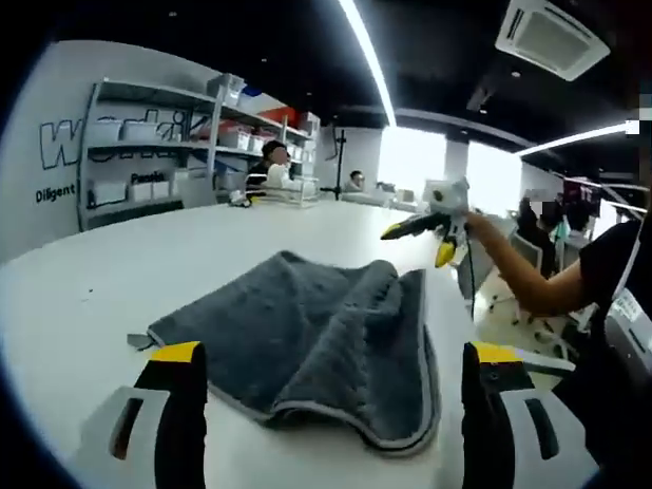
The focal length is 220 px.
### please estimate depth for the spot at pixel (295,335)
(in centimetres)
24.1

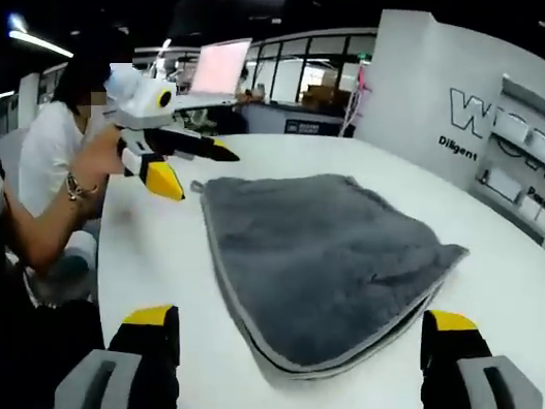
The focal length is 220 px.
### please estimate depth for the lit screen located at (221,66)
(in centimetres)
71.1

